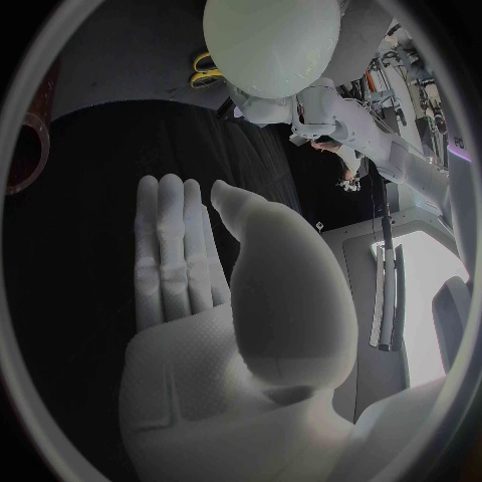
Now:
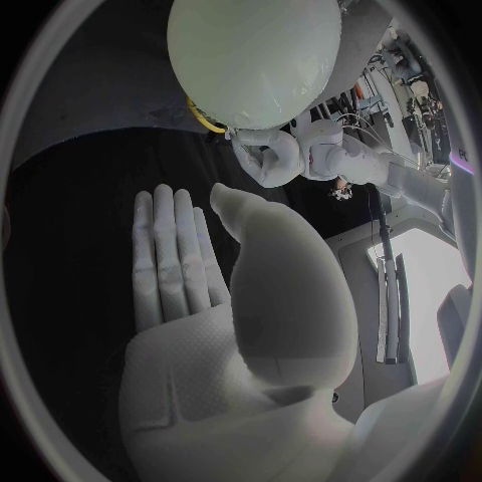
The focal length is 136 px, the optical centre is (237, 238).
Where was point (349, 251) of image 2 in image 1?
[352, 244]
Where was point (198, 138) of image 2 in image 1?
[208, 115]
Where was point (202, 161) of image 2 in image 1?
[211, 138]
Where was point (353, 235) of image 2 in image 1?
[359, 229]
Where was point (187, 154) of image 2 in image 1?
[197, 131]
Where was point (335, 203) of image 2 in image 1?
[343, 193]
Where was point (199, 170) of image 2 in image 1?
[208, 146]
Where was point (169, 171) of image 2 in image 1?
[180, 145]
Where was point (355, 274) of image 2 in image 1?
[358, 267]
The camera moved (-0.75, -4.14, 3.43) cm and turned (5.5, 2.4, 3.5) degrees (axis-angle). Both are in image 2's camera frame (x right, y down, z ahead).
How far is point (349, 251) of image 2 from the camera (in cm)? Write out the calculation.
Same point in image 1: (352, 244)
Lens distortion: too large to triangulate
Estimated depth: about 179.9 cm
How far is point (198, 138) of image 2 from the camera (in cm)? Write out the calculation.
Same point in image 1: (208, 115)
Lens distortion: too large to triangulate
Estimated depth: about 80.8 cm
